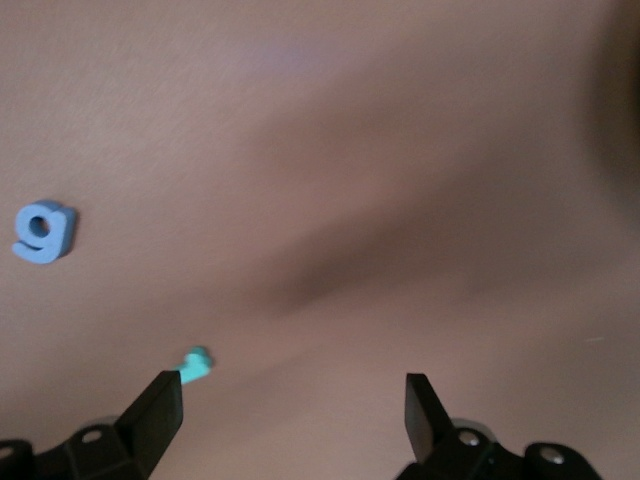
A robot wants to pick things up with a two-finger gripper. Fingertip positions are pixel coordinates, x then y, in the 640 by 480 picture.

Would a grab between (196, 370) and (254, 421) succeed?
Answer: No

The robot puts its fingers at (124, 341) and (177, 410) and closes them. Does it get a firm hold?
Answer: No

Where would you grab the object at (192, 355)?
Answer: [[169, 323], [224, 393]]

